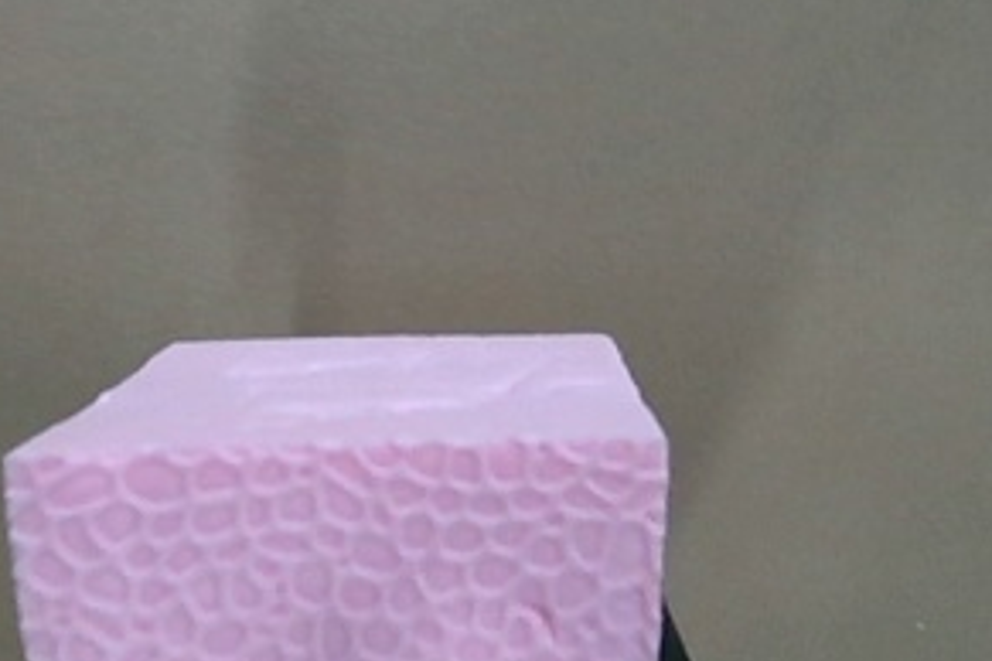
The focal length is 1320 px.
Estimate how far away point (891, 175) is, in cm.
21.6
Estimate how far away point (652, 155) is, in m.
0.215
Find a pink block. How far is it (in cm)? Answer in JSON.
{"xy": [335, 580], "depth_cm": 11.6}
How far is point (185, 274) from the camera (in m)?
0.216
